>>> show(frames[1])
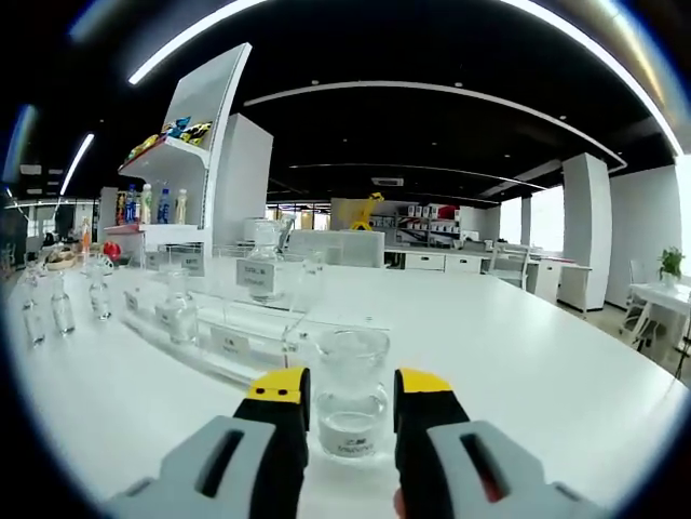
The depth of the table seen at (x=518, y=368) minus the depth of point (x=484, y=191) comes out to -4.68 meters.
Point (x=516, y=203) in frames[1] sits 4.48 meters from the camera.
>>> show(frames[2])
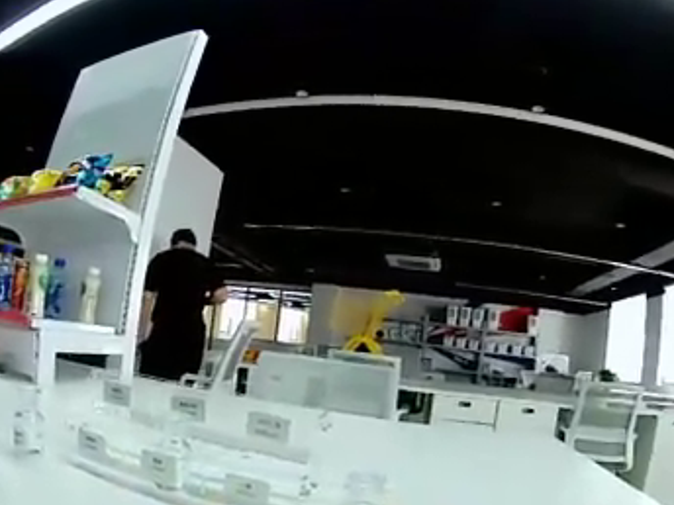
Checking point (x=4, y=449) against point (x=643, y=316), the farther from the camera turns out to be point (x=643, y=316).
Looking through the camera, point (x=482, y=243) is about 5.05 meters away.
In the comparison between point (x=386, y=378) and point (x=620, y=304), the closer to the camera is point (x=386, y=378).
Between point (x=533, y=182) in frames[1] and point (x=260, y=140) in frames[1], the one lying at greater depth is point (x=533, y=182) in frames[1].
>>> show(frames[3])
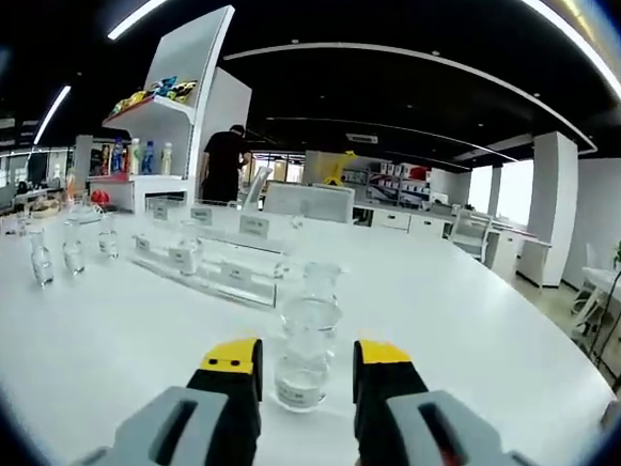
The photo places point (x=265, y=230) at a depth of 0.33 meters.
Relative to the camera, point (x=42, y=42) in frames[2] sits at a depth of 2.27 meters.
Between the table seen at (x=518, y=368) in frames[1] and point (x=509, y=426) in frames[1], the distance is 0.11 meters.
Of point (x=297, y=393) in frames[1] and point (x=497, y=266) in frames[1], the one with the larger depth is point (x=497, y=266) in frames[1].
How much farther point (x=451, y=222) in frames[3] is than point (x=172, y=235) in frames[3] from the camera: 1.82 meters.
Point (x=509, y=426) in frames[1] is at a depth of 0.12 meters.
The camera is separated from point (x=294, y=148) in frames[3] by 5.70 meters.
